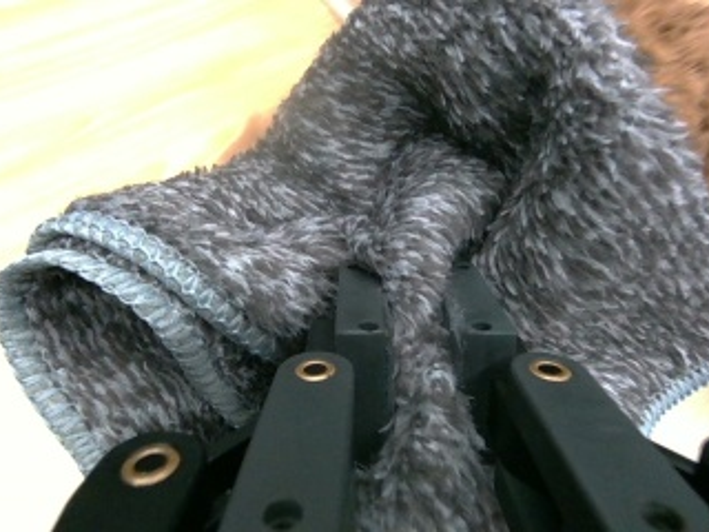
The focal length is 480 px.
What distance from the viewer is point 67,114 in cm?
31.2

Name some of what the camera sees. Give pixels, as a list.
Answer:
- grey cloth (508, 167)

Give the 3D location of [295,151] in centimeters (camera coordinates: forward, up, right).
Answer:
(14.2, 3.4, -1.7)

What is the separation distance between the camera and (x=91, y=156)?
0.294 metres

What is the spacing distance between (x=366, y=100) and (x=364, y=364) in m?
0.076

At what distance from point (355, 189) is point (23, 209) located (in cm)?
23.0

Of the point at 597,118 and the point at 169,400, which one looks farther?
the point at 169,400

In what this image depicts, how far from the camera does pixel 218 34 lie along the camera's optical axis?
37.0 centimetres

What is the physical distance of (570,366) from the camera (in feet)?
0.241

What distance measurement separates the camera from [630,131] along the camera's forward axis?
86mm

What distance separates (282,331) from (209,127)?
0.251 m

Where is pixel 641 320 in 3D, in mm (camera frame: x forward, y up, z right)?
(95, -11, 57)

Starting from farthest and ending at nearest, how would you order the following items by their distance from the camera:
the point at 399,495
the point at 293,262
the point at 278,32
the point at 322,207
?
the point at 278,32 → the point at 322,207 → the point at 293,262 → the point at 399,495

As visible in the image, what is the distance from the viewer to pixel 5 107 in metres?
0.312

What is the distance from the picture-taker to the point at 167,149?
301 mm

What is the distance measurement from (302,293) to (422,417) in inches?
1.50

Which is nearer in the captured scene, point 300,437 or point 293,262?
point 300,437

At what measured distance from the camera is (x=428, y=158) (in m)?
0.125
